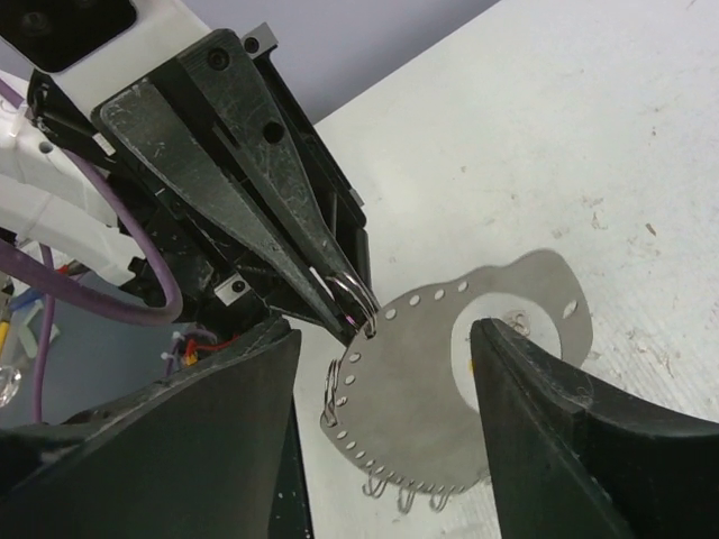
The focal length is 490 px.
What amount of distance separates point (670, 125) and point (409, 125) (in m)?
0.278

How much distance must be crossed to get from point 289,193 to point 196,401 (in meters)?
0.100

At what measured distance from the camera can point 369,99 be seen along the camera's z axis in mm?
650

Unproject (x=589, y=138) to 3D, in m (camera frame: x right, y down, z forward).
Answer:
(0.212, -0.121, 0.435)

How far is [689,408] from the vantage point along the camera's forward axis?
29.7 cm

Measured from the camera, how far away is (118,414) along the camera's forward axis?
0.075 m

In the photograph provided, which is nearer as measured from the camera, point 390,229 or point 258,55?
point 258,55

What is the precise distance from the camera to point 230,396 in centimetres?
9.2

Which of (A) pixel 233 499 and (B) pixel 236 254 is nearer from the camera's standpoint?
(A) pixel 233 499

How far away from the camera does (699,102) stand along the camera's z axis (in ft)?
1.290

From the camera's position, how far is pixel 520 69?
52.6cm

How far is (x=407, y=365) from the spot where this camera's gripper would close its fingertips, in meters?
0.018

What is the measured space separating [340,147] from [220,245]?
45.3 centimetres

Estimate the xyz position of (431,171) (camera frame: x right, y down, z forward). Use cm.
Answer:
(7.9, -10.6, 52.2)

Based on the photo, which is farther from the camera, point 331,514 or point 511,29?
point 511,29

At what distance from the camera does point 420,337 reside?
0.517 feet

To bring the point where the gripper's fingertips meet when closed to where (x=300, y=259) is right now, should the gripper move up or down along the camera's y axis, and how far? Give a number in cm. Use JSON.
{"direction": "up", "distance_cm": 2.1}

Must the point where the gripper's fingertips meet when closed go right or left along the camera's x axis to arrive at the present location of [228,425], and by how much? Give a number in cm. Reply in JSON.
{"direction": "left", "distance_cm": 3.1}

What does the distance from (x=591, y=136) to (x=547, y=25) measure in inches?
7.32

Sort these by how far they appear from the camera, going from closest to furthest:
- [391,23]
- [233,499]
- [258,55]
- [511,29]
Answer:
[233,499]
[258,55]
[511,29]
[391,23]

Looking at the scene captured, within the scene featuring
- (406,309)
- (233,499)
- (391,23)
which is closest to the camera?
(233,499)

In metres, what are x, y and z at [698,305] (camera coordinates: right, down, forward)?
(0.236, 0.025, 0.322)

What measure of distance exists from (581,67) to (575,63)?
0.46 inches

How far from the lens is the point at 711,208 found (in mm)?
348

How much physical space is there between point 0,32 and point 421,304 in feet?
0.526

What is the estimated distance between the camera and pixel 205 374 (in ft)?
0.314

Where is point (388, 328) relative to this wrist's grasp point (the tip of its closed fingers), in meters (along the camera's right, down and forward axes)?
(0.002, 0.001, 0.006)
